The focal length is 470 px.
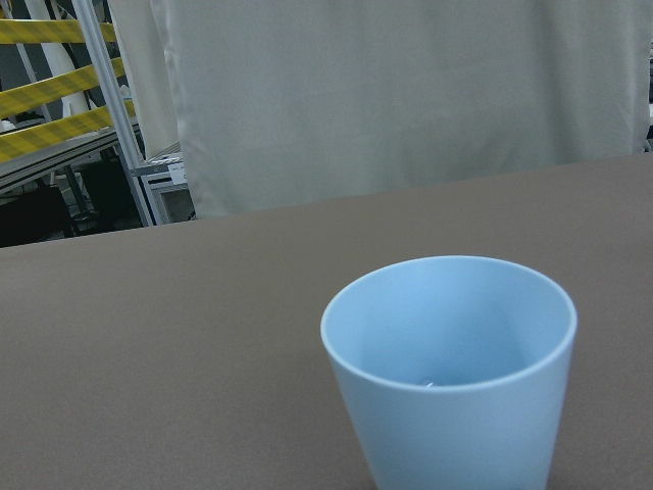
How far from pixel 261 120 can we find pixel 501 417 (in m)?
1.036

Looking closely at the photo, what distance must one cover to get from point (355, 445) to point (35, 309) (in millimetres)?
337

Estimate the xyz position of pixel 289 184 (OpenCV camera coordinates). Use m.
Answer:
(-0.090, -0.152, 1.137)

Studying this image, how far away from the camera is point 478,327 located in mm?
190

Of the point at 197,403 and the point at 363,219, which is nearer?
the point at 197,403

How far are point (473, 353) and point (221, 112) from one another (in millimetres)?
1002

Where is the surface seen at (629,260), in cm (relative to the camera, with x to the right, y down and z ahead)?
(20.0, 0.9, 31.3)

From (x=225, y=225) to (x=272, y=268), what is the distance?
15.7 cm

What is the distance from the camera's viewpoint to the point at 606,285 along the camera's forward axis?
29.2cm

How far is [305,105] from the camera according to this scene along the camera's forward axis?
3.513 feet

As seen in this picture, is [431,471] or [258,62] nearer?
[431,471]

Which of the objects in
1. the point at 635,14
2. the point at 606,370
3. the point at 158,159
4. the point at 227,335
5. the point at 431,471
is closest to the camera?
the point at 431,471

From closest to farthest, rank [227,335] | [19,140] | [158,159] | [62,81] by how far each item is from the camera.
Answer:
1. [227,335]
2. [158,159]
3. [19,140]
4. [62,81]

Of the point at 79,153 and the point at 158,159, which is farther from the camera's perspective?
the point at 79,153

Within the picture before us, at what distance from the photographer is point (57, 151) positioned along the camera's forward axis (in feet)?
5.800

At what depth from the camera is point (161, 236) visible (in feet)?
1.771

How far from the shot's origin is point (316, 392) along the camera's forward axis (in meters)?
0.250

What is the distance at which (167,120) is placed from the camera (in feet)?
4.288

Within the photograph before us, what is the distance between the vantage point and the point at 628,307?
268mm

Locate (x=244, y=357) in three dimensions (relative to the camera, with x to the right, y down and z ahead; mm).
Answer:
(-51, 68, 292)

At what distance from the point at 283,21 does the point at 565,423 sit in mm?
1004

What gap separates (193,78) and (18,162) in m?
0.930

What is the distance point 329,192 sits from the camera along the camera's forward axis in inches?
44.73
